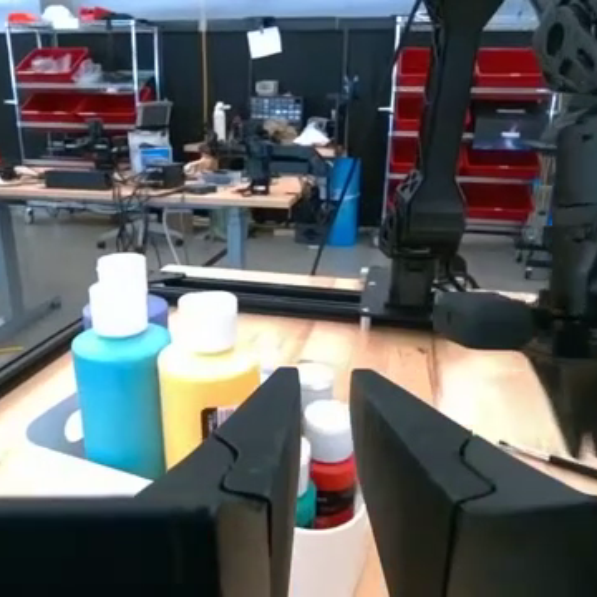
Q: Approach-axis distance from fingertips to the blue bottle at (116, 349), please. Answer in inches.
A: 5.5 inches.
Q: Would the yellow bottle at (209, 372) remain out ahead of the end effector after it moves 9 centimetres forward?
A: Yes.
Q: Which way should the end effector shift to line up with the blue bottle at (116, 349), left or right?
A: Left.
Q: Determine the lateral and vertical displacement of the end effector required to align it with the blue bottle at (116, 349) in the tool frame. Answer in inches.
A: 3.5 inches to the left, 2.1 inches down.
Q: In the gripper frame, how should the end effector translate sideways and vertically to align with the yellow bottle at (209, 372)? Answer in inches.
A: 1.6 inches to the left, 2.2 inches down.
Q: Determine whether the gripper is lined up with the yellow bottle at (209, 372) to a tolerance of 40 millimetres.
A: No.
